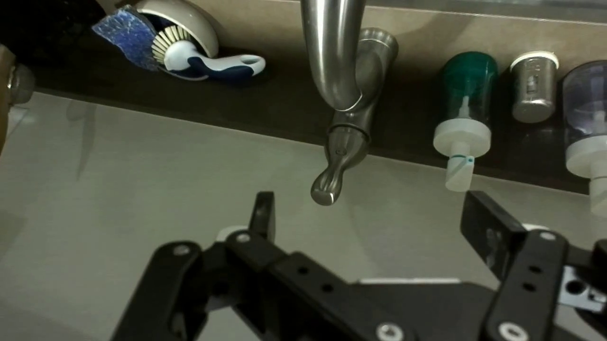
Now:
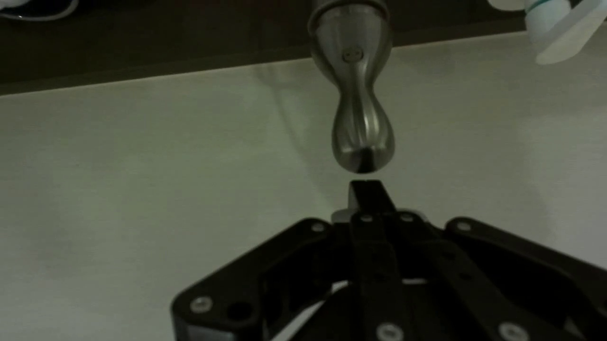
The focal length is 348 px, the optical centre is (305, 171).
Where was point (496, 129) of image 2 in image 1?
[435, 228]
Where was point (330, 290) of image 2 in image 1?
on the gripper
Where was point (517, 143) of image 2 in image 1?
[446, 241]
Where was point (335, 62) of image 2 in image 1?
[332, 152]
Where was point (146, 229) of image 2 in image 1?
[191, 220]
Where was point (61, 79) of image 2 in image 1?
[180, 114]
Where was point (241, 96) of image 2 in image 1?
[282, 157]
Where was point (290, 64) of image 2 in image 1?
[319, 147]
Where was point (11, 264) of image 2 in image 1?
[99, 214]
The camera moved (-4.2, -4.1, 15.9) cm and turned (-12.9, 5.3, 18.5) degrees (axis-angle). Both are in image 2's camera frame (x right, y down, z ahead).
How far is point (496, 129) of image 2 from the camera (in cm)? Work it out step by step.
Same point in image 1: (435, 228)
Lens distortion: small
Corrected for the turn = (435, 228) rotated by (12.9, -5.3, -18.5) degrees = (399, 112)
Disparity in x = 399 - 496 = -97 px
Pixels from centre = 399 - 305 = 94 px
Depth = (focal length × move right - pixels from centre × move ahead) / disparity = (348 × (-4.2) - 94 × 15.9) / (-97) = (-1461.6 - 1494.6) / (-97) = -2956.2 / (-97) = 30.5 cm
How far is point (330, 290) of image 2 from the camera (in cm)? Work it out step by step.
Same point in image 1: it moves with the camera, so can't triangulate
Depth ≈ 12.5 cm
